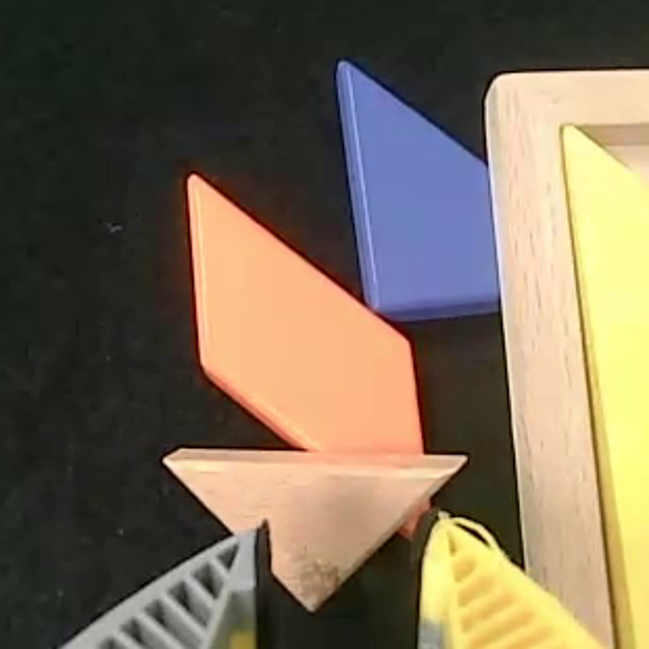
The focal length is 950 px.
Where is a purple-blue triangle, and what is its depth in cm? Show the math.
Position in the image: (420, 205)
Endpoints: (352, 194), (486, 177)
Size in pixels = √((486 − 352)² + (194 − 177)²) = 135 px
True size ≈ 2.4 cm
Distance from the camera = focal length × true size ÷ size in pixels = 950 × 2.4 ÷ 135 = 16.9 cm
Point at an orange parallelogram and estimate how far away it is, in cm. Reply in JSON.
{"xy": [299, 330], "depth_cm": 15.8}
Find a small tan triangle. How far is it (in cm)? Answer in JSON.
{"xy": [316, 508], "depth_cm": 14.7}
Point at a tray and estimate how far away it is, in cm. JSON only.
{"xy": [529, 341], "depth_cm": 15.6}
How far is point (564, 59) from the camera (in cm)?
17.7
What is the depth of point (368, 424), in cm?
15.4
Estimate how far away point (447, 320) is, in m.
0.165
